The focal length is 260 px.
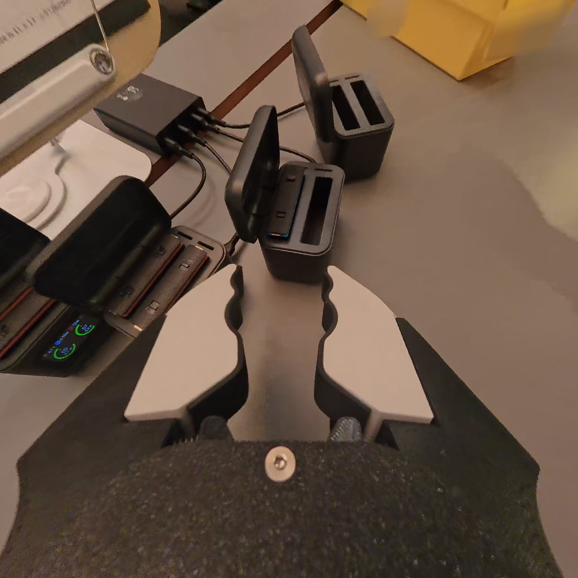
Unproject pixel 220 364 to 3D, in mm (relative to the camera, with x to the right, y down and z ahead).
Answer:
(-20, 22, 73)

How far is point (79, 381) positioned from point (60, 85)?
187 millimetres

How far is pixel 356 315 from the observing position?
0.308ft

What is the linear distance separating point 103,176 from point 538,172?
410mm

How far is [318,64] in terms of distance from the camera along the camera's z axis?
0.161 metres

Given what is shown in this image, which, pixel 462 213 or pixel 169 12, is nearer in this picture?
pixel 462 213

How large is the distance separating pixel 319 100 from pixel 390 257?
0.123 meters

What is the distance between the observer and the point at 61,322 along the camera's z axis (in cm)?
15.4

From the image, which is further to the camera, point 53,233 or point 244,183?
point 53,233

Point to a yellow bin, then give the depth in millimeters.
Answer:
(458, 24), 256 millimeters

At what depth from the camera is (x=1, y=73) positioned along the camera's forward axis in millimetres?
131

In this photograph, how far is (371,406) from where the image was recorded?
64 mm

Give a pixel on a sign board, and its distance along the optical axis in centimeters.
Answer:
(45,47), 13.9 centimeters

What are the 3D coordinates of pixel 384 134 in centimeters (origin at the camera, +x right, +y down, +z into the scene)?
(7.3, -11.8, 19.8)

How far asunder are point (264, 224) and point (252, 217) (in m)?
0.016

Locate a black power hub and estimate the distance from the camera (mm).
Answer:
(154, 120), 251 mm

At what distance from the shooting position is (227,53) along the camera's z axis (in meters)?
0.334

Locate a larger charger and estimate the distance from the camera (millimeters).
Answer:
(164,279), 150 millimeters

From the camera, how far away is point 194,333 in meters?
0.083

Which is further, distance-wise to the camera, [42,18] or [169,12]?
[169,12]

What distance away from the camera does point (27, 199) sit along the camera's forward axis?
0.240 m

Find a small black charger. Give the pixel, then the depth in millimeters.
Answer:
[298,243], 162 millimeters
